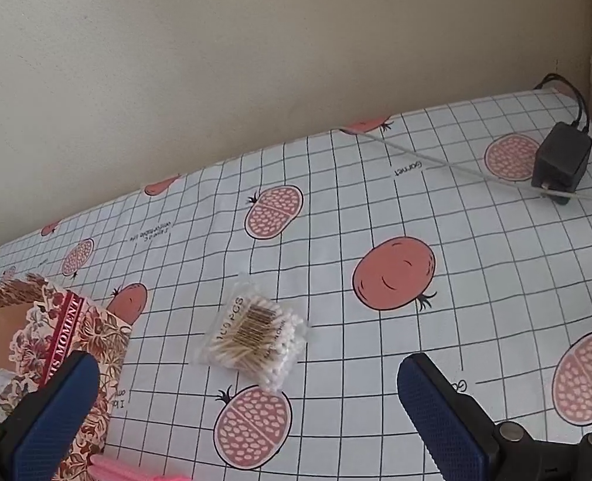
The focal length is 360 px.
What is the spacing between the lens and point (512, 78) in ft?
1.26

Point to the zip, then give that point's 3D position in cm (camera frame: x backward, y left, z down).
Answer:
(146, 480), at (-21.8, 11.0, 18.9)

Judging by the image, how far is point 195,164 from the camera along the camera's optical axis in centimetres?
54.3

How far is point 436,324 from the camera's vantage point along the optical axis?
24.7cm

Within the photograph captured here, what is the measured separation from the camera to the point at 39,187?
1.925 feet

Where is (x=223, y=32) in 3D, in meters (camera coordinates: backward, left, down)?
(-0.373, 0.079, -0.249)

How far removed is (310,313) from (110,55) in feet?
1.34

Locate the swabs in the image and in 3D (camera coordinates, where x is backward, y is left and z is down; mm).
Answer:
[254,342], at (-254, 29, 74)

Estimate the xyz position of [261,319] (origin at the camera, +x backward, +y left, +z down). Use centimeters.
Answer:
(-26.5, 2.5, 5.9)

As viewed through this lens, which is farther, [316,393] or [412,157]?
[412,157]

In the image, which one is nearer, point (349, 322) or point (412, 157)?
point (349, 322)

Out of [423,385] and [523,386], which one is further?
[523,386]

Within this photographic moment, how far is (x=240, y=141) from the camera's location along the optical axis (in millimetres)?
509

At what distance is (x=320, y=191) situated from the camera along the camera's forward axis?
1.194 feet

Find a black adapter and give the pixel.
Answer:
[559, 163]

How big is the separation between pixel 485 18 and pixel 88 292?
609 mm

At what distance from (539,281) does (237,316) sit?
0.24 meters

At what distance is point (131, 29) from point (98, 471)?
49.0 cm

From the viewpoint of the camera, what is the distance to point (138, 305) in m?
0.36

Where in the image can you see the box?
[90,345]

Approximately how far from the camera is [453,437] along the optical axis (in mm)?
75
